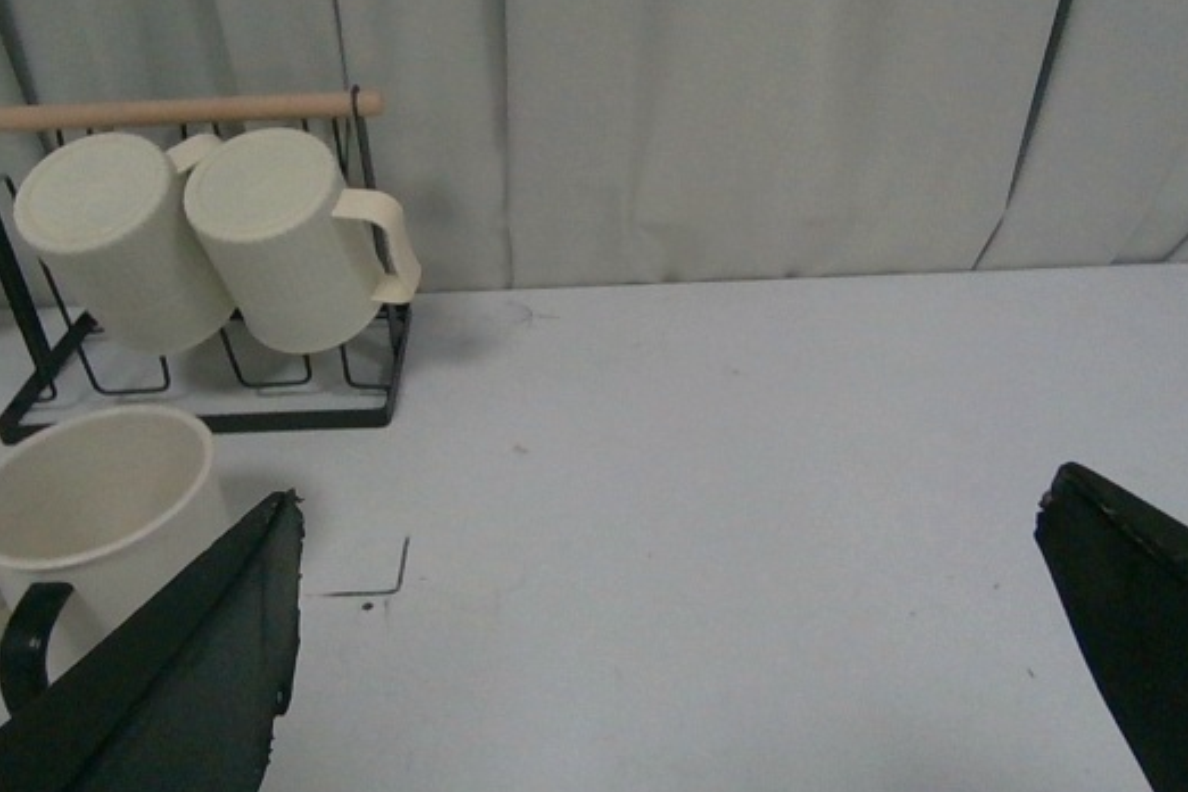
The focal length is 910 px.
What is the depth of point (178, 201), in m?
0.442
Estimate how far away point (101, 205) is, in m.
0.429
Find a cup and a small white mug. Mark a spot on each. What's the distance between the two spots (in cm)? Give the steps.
Cup: at (283, 231), depth ≈ 42.2 cm
Small white mug: at (101, 504), depth ≈ 41.3 cm
Difference across the image ≈ 15.0 cm
Depth difference = 42.2 − 41.3 = 0.9 cm
Straight-line distance = √(difference across the image² + depth difference²) = √(15.0² + 0.9²) = 15.0 cm
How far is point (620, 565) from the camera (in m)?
0.434
